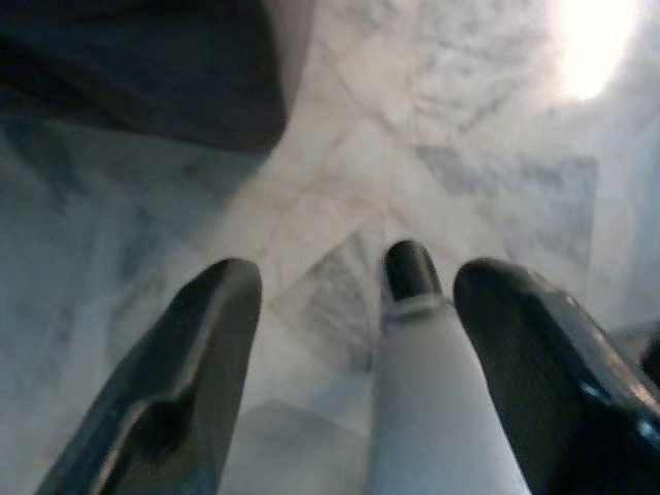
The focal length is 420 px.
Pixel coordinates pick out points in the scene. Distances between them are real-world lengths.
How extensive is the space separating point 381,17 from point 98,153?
1.927 feet

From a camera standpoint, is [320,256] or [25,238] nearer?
[320,256]

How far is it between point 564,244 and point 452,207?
0.589 ft

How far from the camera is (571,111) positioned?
24.87 inches

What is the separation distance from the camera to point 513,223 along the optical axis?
2.086ft

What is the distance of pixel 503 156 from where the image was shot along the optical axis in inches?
25.03

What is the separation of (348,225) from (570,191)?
343mm

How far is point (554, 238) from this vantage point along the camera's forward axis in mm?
634

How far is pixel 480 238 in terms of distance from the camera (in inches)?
25.10

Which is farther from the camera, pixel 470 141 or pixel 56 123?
pixel 56 123

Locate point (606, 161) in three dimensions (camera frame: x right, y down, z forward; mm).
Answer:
(413, -131, 630)

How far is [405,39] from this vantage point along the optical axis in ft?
2.106

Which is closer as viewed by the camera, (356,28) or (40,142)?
(356,28)

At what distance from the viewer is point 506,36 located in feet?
2.086

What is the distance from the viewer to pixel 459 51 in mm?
639

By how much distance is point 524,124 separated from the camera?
2.082 ft

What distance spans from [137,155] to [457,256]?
1.925ft

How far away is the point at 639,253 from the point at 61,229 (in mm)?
997

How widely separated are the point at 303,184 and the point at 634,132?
1.667 ft

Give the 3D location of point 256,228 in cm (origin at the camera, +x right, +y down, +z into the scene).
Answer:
(-12.2, -2.9, 65.1)

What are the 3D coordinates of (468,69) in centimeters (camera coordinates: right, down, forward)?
(20.6, -27.3, 63.8)
